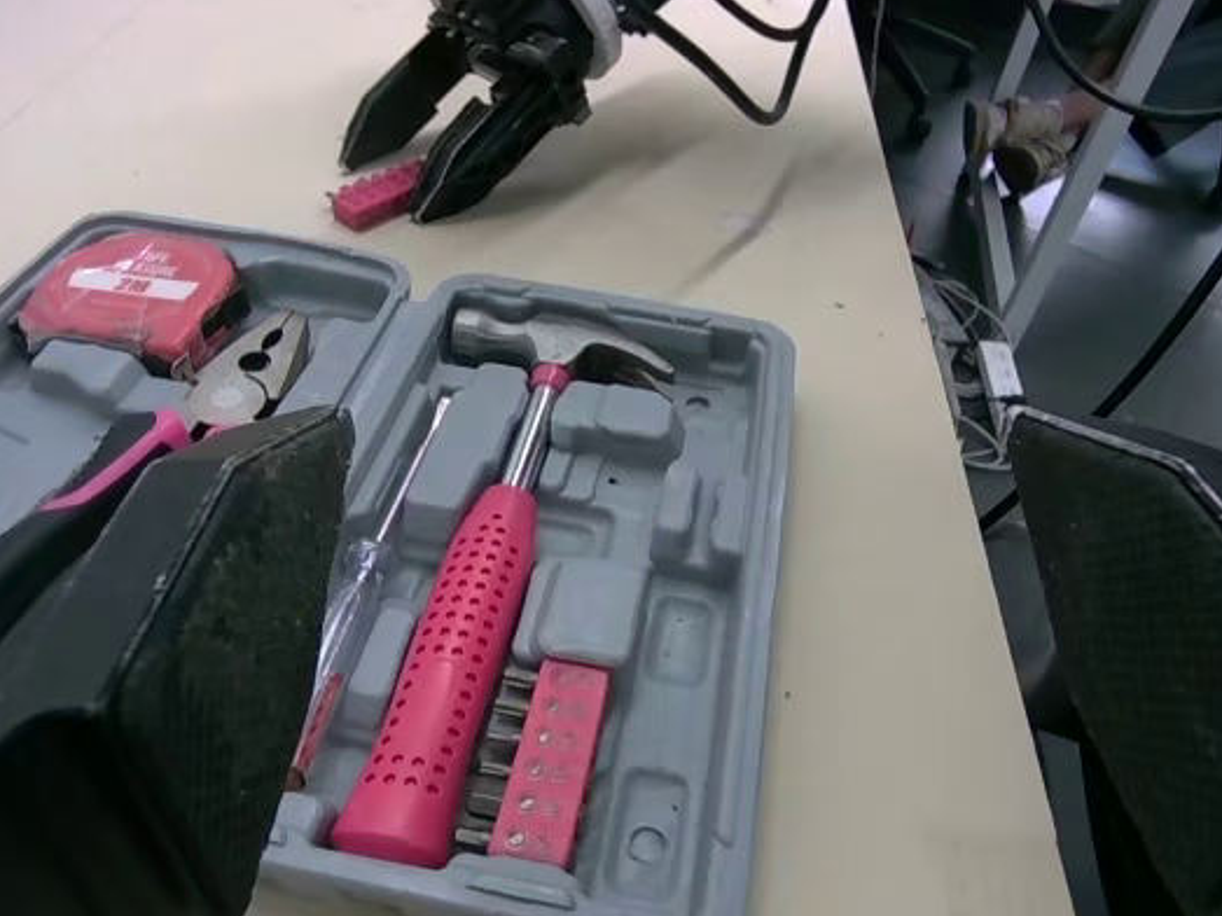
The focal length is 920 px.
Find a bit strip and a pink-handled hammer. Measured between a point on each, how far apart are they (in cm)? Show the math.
Bit strip: at (540, 748), depth ≈ 19.0 cm
Pink-handled hammer: at (468, 648), depth ≈ 20.4 cm
Offset across the image ≈ 2.6 cm
Depth offset = 20.4 - 19.0 = 1.4 cm
Straight-line distance = sqrt(offset across the image^2 + depth offset^2) = sqrt(2.6^2 + 1.4^2) = 3.0 cm
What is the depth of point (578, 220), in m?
0.375
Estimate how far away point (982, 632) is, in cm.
23.5
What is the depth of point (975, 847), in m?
0.193
